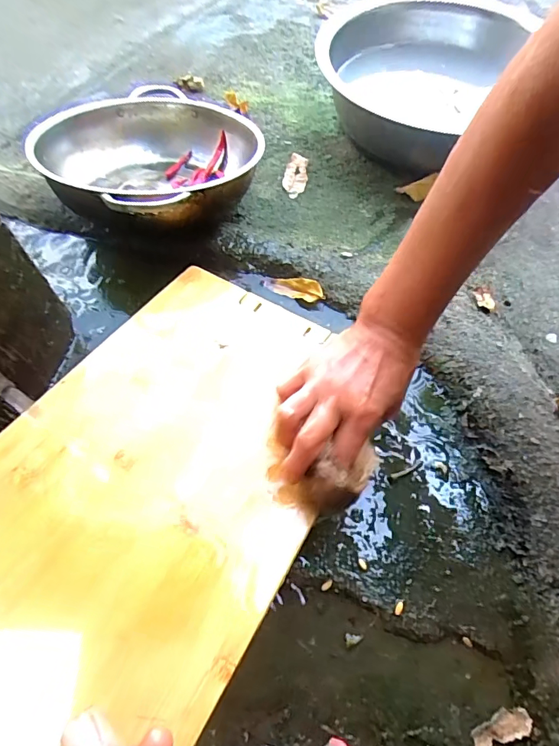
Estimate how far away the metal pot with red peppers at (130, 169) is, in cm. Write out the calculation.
Edges: (24, 147), (265, 147)
Actual size ≈ 29.9 cm
Size in pixels = 265 - 24 = 241 px
Focal length ≈ 450 px
Depth = focal length × actual size / size in pixels = 450 × 29.9 / 241 = 55.8 cm
